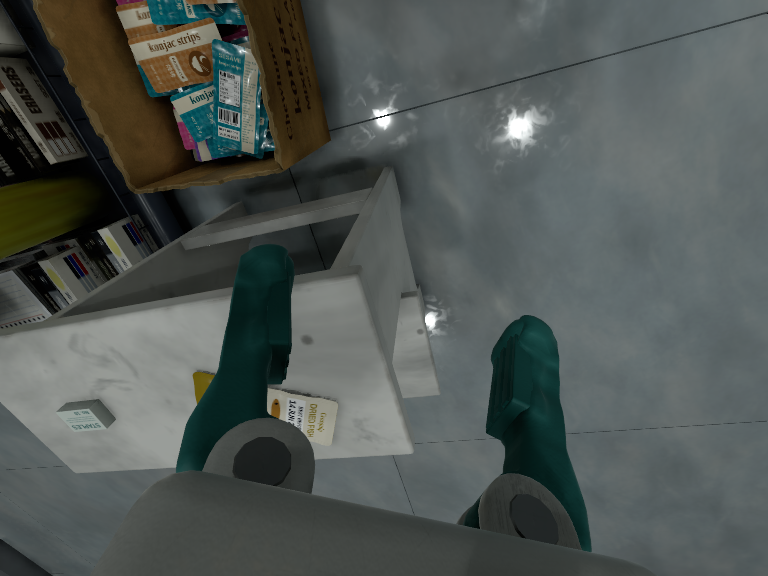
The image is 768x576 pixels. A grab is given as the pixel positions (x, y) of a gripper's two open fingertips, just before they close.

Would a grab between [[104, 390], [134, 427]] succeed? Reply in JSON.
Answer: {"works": false, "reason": "misses"}

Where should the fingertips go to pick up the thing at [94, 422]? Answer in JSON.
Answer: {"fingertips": [[72, 393], [105, 430]]}

